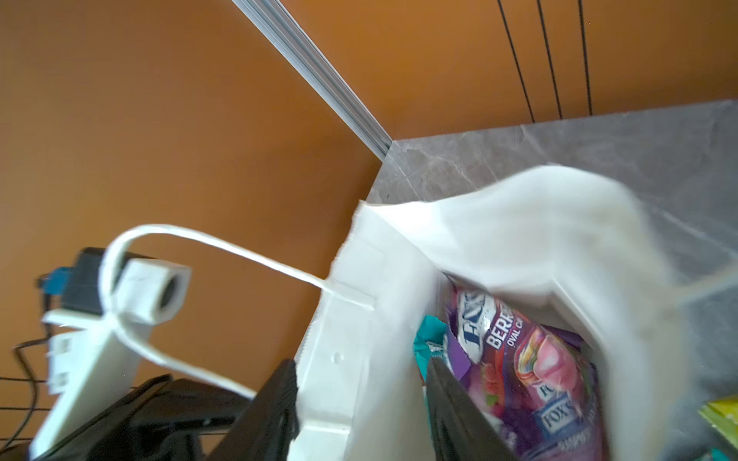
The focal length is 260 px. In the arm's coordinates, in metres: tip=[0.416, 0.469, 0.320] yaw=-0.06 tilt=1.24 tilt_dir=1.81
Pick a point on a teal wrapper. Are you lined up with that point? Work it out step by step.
Teal wrapper: pixel (429, 331)
Where the gripper would land if lowered vertically: (499, 403)
Error right in the picture ~ -0.037 m
Error up in the picture ~ 0.053 m
Picture right, in the arm's axes = (cos(yaw), sin(yaw)) = (cos(-0.06), sin(-0.06)) = (0.998, -0.060)
Picture up, in the arm's axes = (-sin(yaw), cos(yaw)) = (0.060, 0.998)
Move = error right * picture right + error up * picture up = -0.037 * (0.998, -0.060) + 0.053 * (0.060, 0.998) = (-0.034, 0.055) m
New position = tip + move = (0.416, 0.469) + (-0.034, 0.055) = (0.382, 0.524) m
Length of the move = sqrt((-0.034)**2 + 0.055**2) = 0.065 m
Lined up (within 0.02 m)? 0.065 >= 0.02, so no
